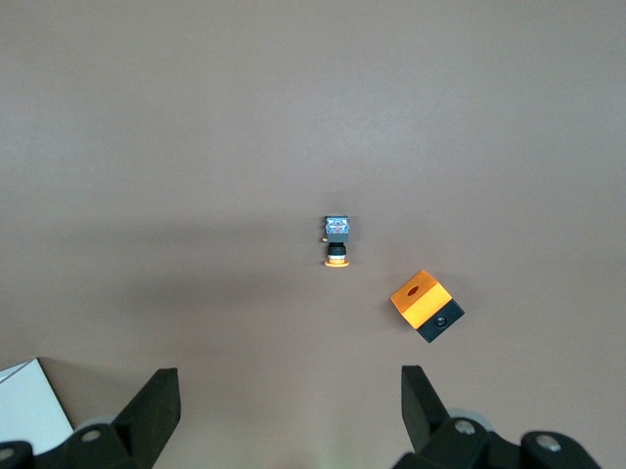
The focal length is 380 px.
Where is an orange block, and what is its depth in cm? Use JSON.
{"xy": [423, 295], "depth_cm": 54.8}
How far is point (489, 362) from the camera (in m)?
0.647
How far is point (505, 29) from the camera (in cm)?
54.9
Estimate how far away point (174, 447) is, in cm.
65.6
